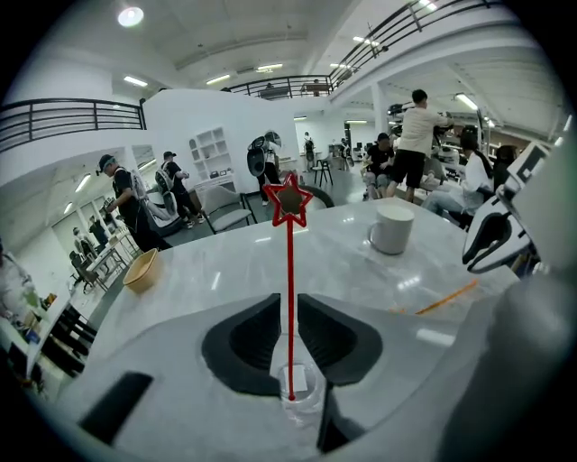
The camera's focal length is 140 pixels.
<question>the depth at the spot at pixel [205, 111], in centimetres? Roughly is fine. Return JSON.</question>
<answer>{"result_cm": 239}</answer>
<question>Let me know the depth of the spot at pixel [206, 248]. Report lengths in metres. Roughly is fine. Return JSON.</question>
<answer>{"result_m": 0.42}</answer>
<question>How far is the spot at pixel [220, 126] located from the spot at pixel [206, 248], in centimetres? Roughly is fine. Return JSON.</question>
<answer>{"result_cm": 361}</answer>
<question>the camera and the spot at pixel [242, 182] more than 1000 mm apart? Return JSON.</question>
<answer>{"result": true}</answer>
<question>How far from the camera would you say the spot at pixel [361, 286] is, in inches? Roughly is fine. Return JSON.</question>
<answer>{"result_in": 9}</answer>
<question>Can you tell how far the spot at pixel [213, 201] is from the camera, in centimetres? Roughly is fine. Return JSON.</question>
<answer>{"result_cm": 145}</answer>
